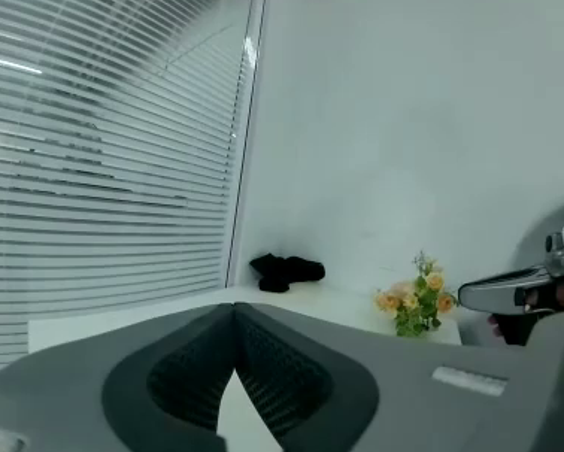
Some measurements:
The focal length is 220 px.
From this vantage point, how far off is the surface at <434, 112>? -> 0.596 meters.
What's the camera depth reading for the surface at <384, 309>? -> 0.521 meters.
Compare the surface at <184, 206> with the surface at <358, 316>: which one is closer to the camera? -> The surface at <184, 206>.
